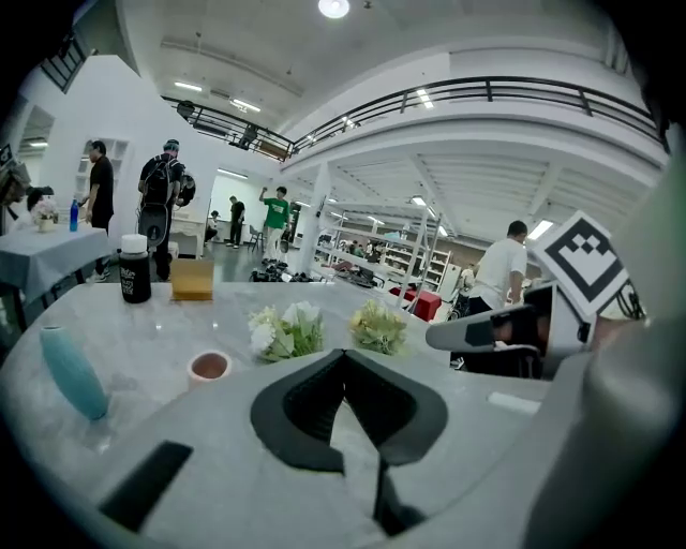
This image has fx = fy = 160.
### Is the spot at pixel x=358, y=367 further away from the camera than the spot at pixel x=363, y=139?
No

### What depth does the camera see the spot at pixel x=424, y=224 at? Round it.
5 ft

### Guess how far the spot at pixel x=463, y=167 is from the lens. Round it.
7 ft

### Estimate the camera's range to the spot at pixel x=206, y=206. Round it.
8 ft

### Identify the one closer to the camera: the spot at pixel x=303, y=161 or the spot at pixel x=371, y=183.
The spot at pixel x=303, y=161

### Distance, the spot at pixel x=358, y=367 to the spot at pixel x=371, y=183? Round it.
15 ft

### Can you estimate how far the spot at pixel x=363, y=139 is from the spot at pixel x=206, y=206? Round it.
10 ft

